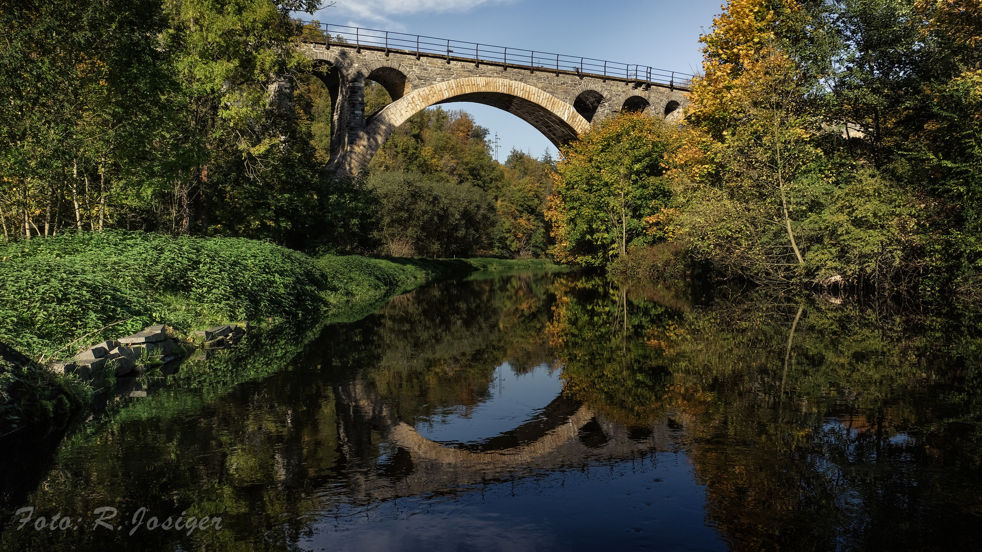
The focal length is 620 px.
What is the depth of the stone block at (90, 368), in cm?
753.5
